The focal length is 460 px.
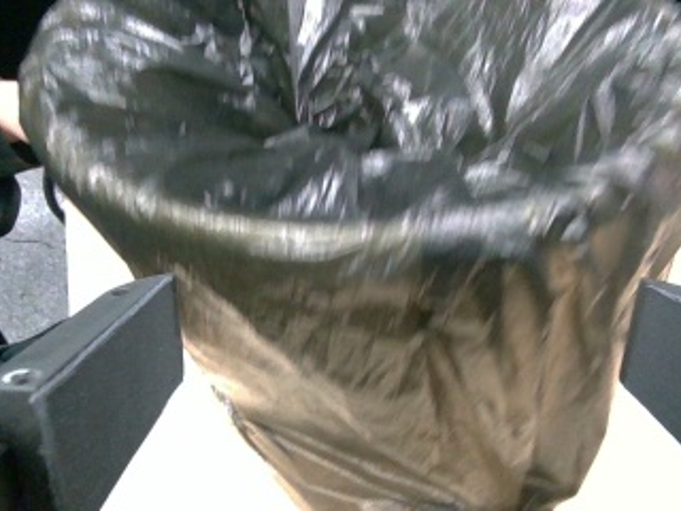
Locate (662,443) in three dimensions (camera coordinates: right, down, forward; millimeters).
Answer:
(181, 106, 252)

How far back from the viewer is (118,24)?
180 millimetres

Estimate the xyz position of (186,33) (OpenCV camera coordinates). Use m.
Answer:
(-0.067, -0.097, 0.203)

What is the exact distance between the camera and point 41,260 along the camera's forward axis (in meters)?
1.250

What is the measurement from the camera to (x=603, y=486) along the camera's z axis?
239 mm

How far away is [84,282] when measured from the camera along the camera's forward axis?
0.339 metres

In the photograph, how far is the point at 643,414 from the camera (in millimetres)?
262

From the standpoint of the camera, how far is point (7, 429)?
0.054 m

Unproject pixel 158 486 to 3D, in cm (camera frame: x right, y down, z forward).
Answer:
(-9.7, 12.3, 24.8)

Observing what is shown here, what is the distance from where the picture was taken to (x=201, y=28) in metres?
0.208

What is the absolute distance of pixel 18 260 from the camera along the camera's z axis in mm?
1253

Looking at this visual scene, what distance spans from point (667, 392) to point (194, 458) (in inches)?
9.46

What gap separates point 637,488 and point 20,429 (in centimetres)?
28.6

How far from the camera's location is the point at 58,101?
14.7 cm
